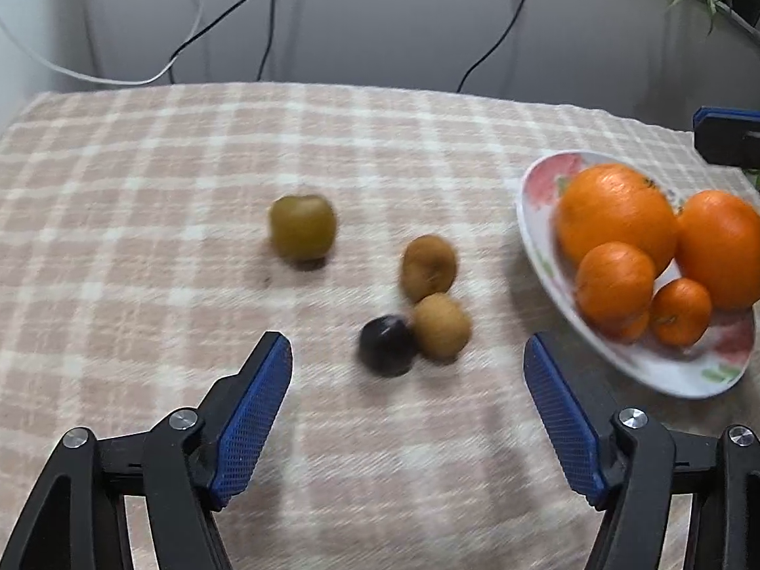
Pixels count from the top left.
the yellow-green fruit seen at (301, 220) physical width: 0.03 m
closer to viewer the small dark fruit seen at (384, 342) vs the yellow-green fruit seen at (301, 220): the small dark fruit
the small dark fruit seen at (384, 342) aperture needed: 0.02 m
